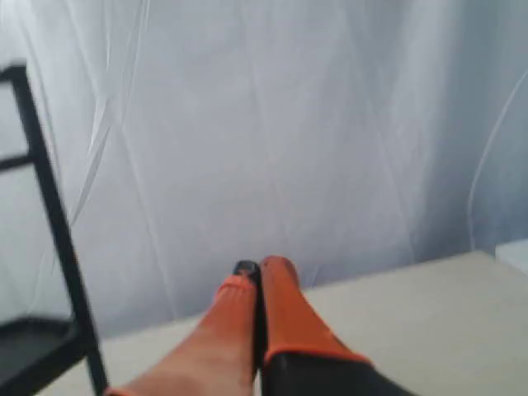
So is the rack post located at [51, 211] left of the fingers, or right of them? left
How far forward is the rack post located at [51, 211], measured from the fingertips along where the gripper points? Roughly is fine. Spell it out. one hundred ninety-seven millimetres
